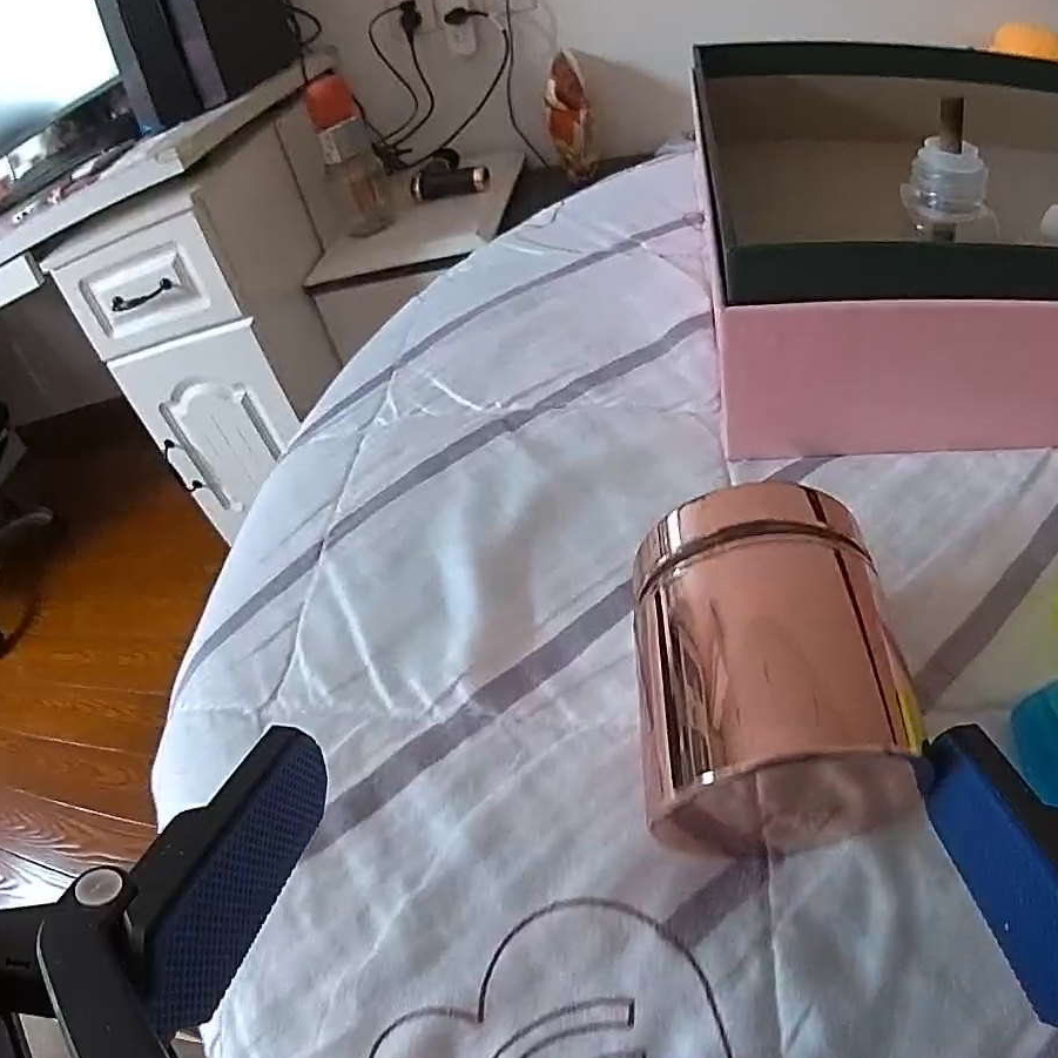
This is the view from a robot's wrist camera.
**Question:** Which way does the small bottle need to move relative to the camera to reach the rose-gold canister, farther or closer?
**Answer:** closer

**Question:** Is the rose-gold canister over 2 cm across? Write 1 for yes and 0 for no.
**Answer:** 1

**Question:** Left or right: which way does the small bottle travel to reach the rose-gold canister in this shot?
**Answer:** left

**Question:** Determine whether the small bottle is down or up from the rose-gold canister in the image.
**Answer:** up

